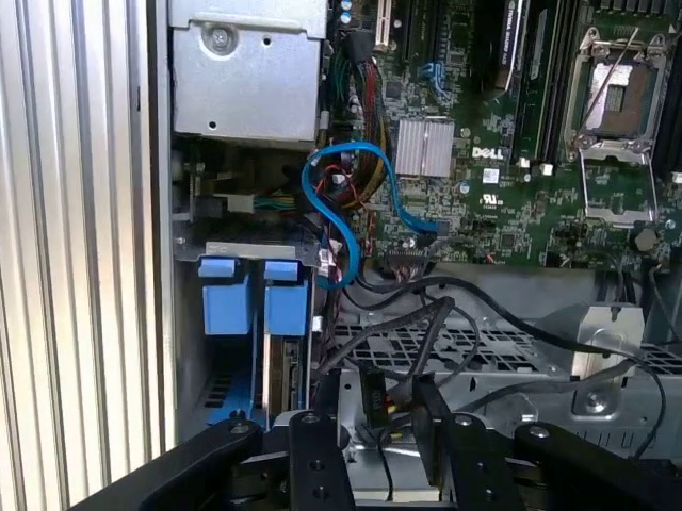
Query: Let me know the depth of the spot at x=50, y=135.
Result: 0.33 m
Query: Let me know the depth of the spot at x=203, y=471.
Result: 0.09 m
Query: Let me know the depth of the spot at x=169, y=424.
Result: 0.21 m
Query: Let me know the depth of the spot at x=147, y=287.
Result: 0.36 m
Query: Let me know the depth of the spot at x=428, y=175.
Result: 0.34 m
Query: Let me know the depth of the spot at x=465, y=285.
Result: 0.37 m
